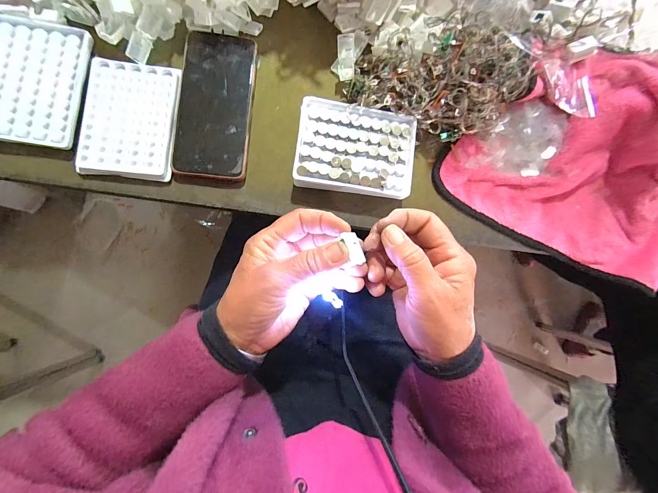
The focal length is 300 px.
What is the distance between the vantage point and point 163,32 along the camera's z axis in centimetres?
32.7

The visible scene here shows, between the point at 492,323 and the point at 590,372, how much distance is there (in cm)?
37.9

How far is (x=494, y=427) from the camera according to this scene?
0.25 meters

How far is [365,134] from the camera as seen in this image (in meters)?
0.33

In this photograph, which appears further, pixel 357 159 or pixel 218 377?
pixel 357 159

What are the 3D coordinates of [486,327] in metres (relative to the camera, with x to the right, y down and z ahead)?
(0.594, 0.306, 1.120)

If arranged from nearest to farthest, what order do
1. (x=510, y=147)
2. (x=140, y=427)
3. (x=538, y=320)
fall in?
(x=140, y=427) < (x=510, y=147) < (x=538, y=320)

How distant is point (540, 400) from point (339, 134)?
1.35m

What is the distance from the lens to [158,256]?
3.286ft

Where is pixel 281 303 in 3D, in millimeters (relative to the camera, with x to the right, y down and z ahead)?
(-37, 45, 231)

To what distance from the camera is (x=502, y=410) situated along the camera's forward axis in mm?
248

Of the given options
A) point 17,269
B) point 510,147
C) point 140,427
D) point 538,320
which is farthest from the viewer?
point 538,320

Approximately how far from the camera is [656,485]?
0.59m

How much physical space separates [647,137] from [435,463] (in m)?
0.41

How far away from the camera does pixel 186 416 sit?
234 millimetres

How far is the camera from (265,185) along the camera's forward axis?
33.7 cm

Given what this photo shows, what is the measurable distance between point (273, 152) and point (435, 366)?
0.900 ft

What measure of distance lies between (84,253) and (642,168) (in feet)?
4.40

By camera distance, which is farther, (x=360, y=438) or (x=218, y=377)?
(x=360, y=438)

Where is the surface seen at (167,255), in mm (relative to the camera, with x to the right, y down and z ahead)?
(-548, 31, 1005)

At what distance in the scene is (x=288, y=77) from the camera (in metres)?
0.35

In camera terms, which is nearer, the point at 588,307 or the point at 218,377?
the point at 218,377

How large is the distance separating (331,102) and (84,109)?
255 millimetres
